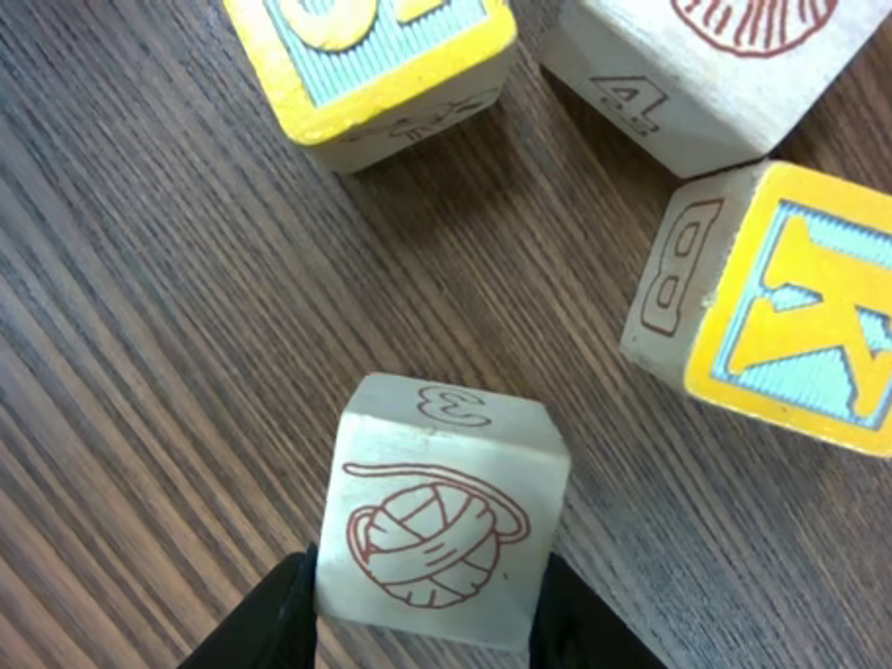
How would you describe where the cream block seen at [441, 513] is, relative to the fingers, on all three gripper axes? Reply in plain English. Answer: Roughly 0.2 cm to the right, 1.6 cm up and 0.4 cm back.
